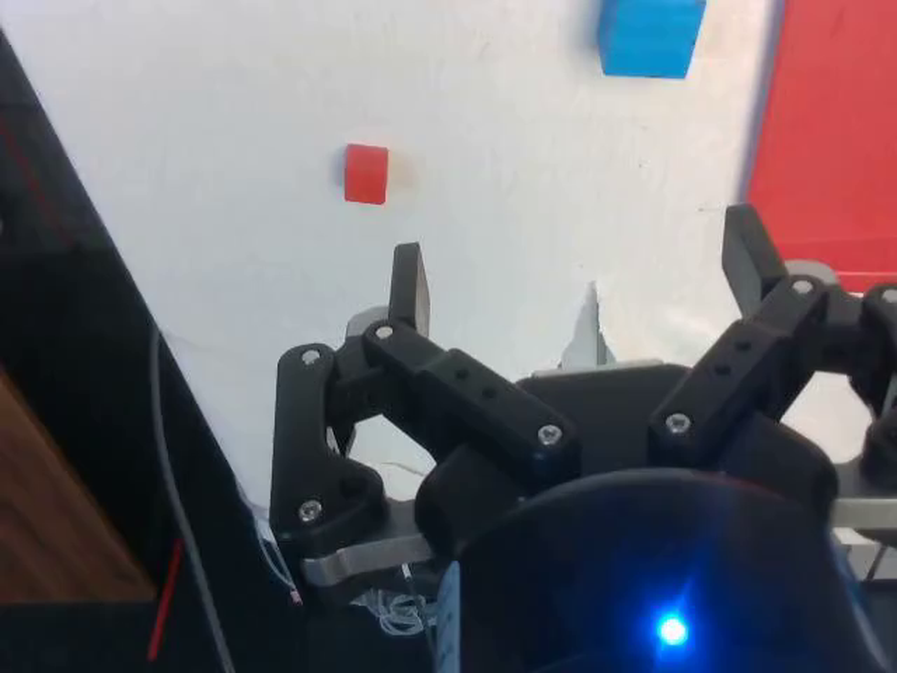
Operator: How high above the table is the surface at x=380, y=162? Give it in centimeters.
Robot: 1.7cm
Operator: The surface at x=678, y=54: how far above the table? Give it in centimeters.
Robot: 4.7cm
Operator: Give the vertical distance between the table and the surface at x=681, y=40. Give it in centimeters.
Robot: 4.6cm
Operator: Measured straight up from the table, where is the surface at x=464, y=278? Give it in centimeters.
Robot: 0.0cm
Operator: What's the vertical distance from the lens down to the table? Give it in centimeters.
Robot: 51.6cm
